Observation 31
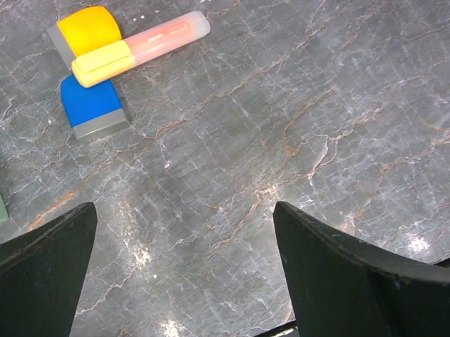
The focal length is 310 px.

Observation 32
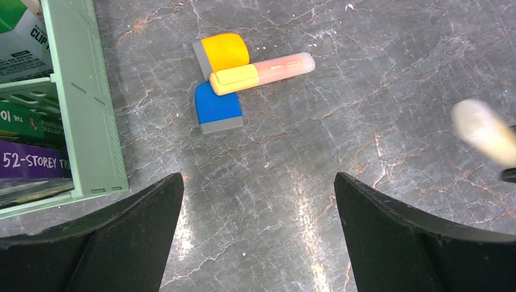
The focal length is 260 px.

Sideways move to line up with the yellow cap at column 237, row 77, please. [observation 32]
Left: 2.1 centimeters
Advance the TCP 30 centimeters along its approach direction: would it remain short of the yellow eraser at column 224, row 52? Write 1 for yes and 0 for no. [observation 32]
0
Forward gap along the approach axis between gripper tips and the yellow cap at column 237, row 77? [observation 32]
Approx. 13.0 centimeters
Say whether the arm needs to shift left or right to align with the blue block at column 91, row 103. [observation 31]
Left
